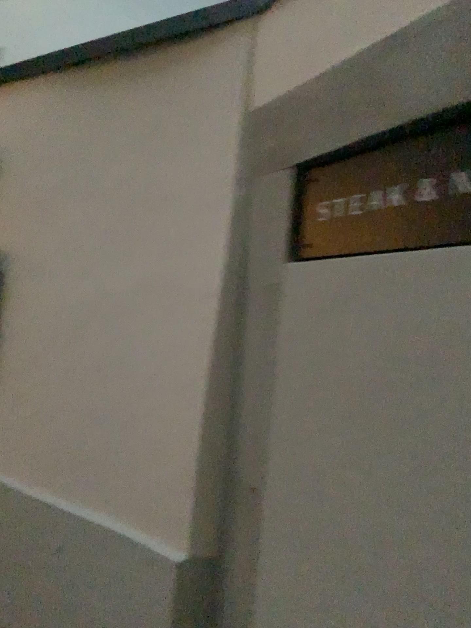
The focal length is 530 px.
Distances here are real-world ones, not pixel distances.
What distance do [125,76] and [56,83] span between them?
1.40 ft

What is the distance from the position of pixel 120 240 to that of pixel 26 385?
779 millimetres

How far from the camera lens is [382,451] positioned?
3.85ft

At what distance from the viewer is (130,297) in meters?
2.02

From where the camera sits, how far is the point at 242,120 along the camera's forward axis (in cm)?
181

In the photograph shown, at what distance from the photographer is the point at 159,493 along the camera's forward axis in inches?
70.4

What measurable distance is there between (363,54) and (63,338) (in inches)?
61.0

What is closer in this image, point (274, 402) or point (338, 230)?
point (338, 230)

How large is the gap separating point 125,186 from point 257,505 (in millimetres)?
1321

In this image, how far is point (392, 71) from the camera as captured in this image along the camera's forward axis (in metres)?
1.26

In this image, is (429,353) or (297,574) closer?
(429,353)

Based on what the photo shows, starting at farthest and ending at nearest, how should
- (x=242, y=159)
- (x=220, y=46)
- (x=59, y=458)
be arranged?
(x=59, y=458)
(x=220, y=46)
(x=242, y=159)

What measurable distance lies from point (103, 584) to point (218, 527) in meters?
0.51

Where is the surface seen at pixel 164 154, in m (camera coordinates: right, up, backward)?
(-0.27, 0.59, -2.03)

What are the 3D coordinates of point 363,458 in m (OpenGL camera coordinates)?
(0.30, -0.35, -1.22)

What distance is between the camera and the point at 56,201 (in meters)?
2.34

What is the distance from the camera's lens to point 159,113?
2.07 m

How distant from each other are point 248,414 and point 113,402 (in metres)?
0.59

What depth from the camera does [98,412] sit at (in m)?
2.02

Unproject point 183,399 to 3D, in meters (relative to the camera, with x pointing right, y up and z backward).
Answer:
(-0.17, -0.31, -1.77)

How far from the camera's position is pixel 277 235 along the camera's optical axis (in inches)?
64.2

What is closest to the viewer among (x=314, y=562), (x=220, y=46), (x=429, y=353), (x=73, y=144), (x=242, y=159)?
(x=429, y=353)
